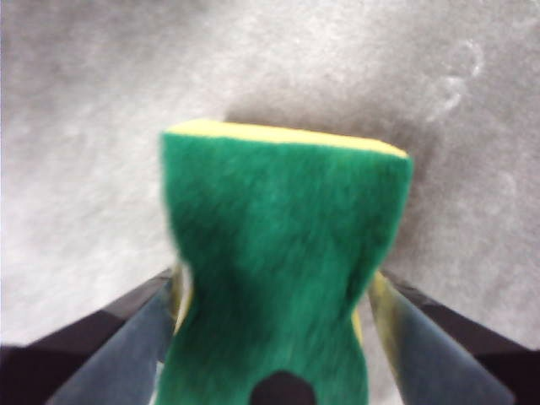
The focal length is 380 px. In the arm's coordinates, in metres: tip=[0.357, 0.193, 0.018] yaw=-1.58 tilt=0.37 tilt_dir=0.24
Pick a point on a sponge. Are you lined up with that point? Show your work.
Sponge: at (283, 215)
Spot straight below the gripper: (276, 274)
Error right in the image: about 0.005 m
Error up in the image: about 0.022 m
Image right, in the arm's axes = (cos(yaw), sin(yaw)) = (cos(-1.58), sin(-1.58)) = (-0.009, -1.000)
Image up, in the arm's axes = (-sin(yaw), cos(yaw)) = (1.000, -0.009)
Move = error right * image right + error up * image up = 0.005 * (-0.009, -1.000) + 0.022 * (1.000, -0.009) = (0.022, -0.005) m
Goal = tip + move = (0.357, 0.193) + (0.022, -0.005) = (0.379, 0.188) m
Distance to move = sqrt(0.022^2 + (-0.005)^2) = 0.023 m
Lined up (within 0.02 m)? 0.023 >= 0.02, so no
